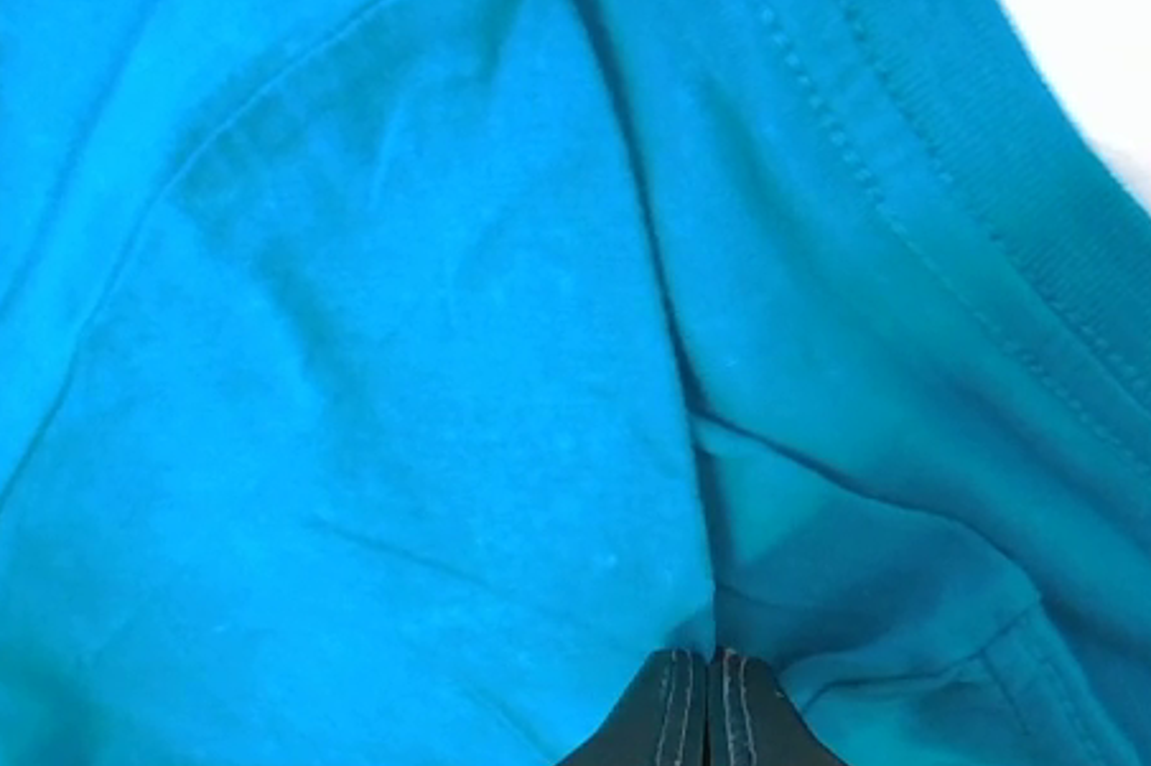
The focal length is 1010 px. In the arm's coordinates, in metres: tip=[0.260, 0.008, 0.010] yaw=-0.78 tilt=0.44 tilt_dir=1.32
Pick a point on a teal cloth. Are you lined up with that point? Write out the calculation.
Teal cloth: pixel (436, 324)
Where the gripper would land: (700, 639)
Gap right in the picture: about -0.041 m
Gap up in the picture: about 0.045 m
Picture right, in the arm's axes = (cos(yaw), sin(yaw)) = (cos(-0.78), sin(-0.78)) = (0.711, -0.703)
Picture up, in the arm's axes = (-sin(yaw), cos(yaw)) = (0.703, 0.711)
Move = gap right * picture right + gap up * picture up = -0.041 * (0.711, -0.703) + 0.045 * (0.703, 0.711) = (0.002, 0.061) m
Target = tip + move = (0.260, 0.008) + (0.002, 0.061) = (0.262, 0.069) m
Distance to move = sqrt(0.002^2 + 0.061^2) = 0.061 m
Lined up (within 0.02 m)? 0.061 >= 0.02, so no
